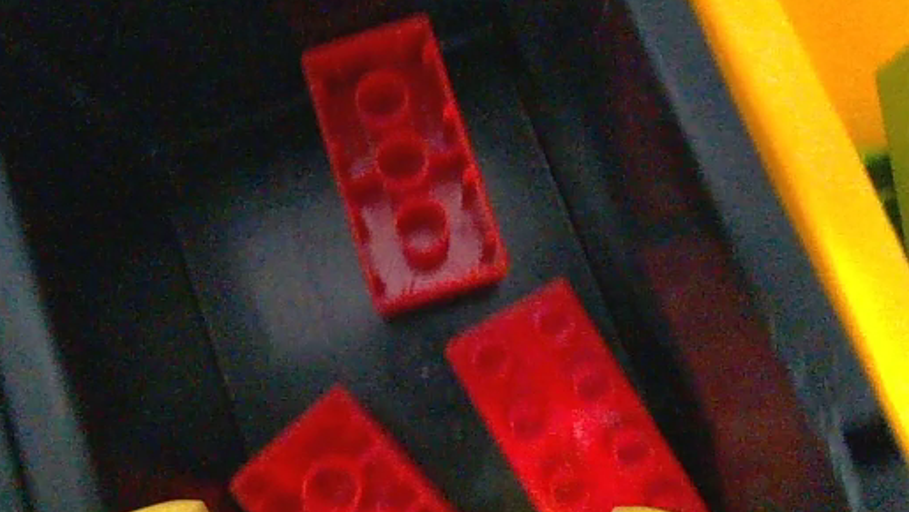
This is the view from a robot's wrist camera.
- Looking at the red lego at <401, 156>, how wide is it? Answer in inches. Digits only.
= 1.2
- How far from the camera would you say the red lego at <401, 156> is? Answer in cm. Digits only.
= 16.4
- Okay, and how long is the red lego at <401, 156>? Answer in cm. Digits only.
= 6.6
